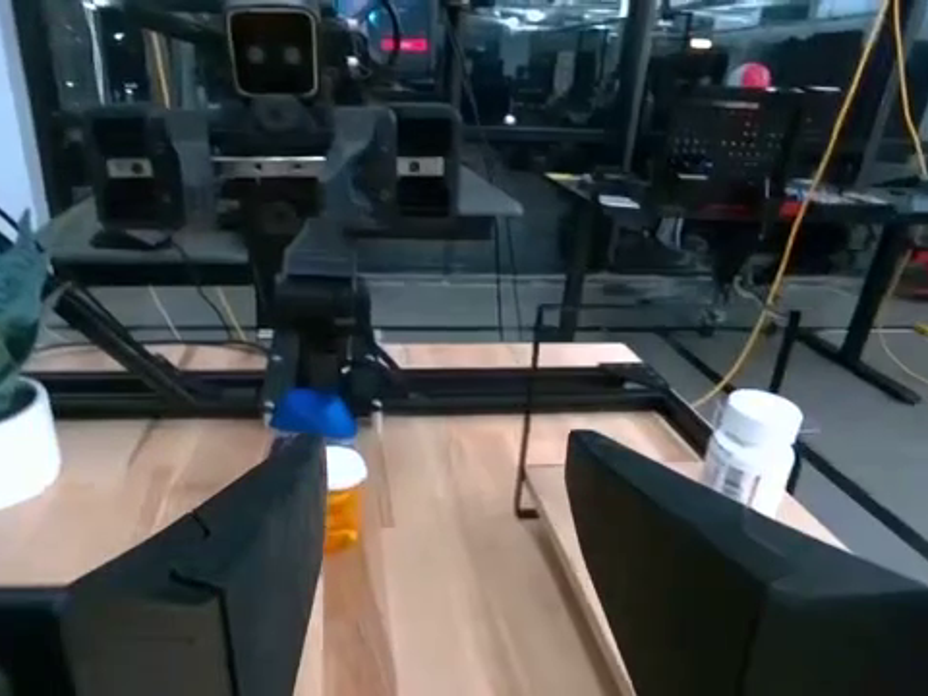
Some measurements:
How much do the fingers need to go left or right to get in line with the white bottle? Reply in plain English.
=> 0.215 m right, more or less.
What's the lateral misalignment of the white cap located at (760, 416) relative to the jaws? Reply in plain English.
=> 0.223 m right, approximately.
In the wrist camera's image, what's the vertical gap between the white bottle and the gripper's pointing direction? Reply in plain English.
=> I'd say 0.158 m down.
How far should the end effector advance along its axis to be level with the white cap located at (760, 416)? Reply in plain English.
=> Estimated 0.266 m.
